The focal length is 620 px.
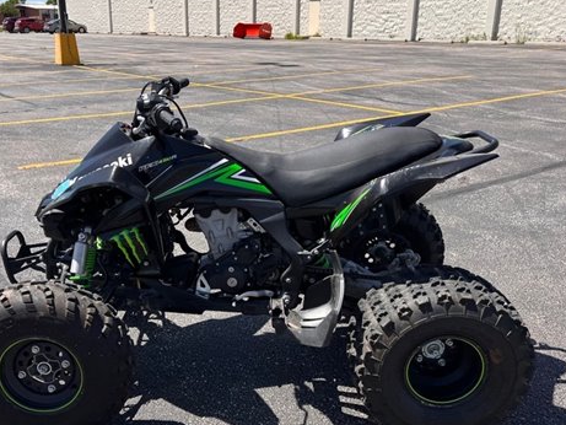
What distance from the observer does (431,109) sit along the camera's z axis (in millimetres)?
10928

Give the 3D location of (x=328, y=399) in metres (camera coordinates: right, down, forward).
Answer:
(0.22, 0.90, 2.99)

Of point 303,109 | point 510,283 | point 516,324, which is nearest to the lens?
point 516,324

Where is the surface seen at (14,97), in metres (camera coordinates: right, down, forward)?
(-5.65, -2.41, 12.77)

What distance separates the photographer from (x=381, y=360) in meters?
2.57

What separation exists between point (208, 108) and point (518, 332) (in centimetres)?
910

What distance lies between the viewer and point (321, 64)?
20162mm

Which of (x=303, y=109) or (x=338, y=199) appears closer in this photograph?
(x=338, y=199)

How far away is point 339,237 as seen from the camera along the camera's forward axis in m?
2.82

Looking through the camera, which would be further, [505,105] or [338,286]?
[505,105]

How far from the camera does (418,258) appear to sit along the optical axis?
328 centimetres

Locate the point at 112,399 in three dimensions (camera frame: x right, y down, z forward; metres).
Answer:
(-0.72, 0.79, 2.57)

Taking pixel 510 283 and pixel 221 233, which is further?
pixel 510 283

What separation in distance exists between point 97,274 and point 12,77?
1553cm

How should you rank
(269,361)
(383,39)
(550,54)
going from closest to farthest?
(269,361)
(550,54)
(383,39)

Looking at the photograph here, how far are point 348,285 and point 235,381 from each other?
0.78 meters

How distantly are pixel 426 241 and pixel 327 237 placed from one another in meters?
1.04

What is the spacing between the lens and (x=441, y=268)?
2917mm

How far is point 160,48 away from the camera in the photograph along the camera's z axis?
3158cm

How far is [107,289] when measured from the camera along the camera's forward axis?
292 cm

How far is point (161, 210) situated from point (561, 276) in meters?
2.99

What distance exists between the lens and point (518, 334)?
8.52 ft

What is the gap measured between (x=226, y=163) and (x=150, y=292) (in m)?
0.73
